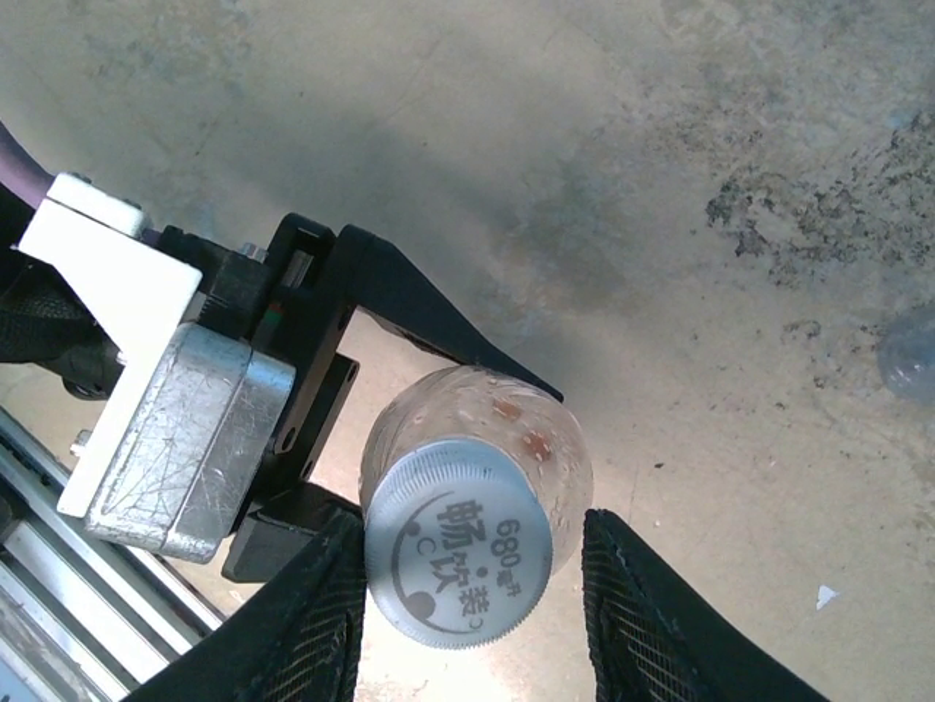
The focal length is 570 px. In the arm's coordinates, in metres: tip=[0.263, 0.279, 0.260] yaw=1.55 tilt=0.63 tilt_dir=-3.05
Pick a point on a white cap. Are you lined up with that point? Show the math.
White cap: pixel (459, 537)
Spot straight below the gripper: (476, 542)
Offset right in the picture ≈ -0.003 m
Offset up in the picture ≈ 0.002 m
Picture right, in the arm's axes = (cos(yaw), sin(yaw)) = (cos(1.55), sin(1.55)) = (0.021, 1.000)
Picture up, in the arm's axes = (-sin(yaw), cos(yaw)) = (-1.000, 0.021)
Move = offset right * picture right + offset up * picture up = -0.003 * (0.021, 1.000) + 0.002 * (-1.000, 0.021) = (-0.002, -0.003) m
Goal = tip + move = (0.263, 0.279) + (-0.002, -0.003) = (0.261, 0.276) m
Length of the move = sqrt((-0.002)^2 + (-0.003)^2) = 0.004 m
Lined up (within 0.02 m)? 0.004 < 0.02, so yes
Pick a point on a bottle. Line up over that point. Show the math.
Bottle: pixel (478, 481)
Spot straight below the gripper: (476, 542)
Offset right in the picture ≈ 0.001 m
Offset up in the picture ≈ 0.011 m
Picture right, in the arm's axes = (cos(yaw), sin(yaw)) = (cos(1.55), sin(1.55)) = (0.021, 1.000)
Picture up, in the arm's axes = (-sin(yaw), cos(yaw)) = (-1.000, 0.021)
Move = offset right * picture right + offset up * picture up = 0.001 * (0.021, 1.000) + 0.011 * (-1.000, 0.021) = (-0.011, 0.001) m
Goal = tip + move = (0.263, 0.279) + (-0.011, 0.001) = (0.252, 0.280) m
Length of the move = sqrt((-0.011)^2 + 0.001^2) = 0.011 m
Already lined up (within 0.02 m)? 0.011 < 0.02, so yes
